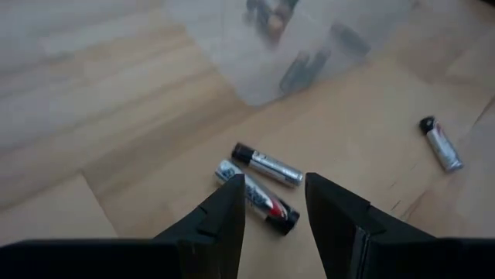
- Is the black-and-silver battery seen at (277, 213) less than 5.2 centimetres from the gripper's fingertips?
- yes
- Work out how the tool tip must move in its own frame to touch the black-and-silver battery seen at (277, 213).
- right by 0.4 centimetres, down by 2.3 centimetres and forward by 1.1 centimetres
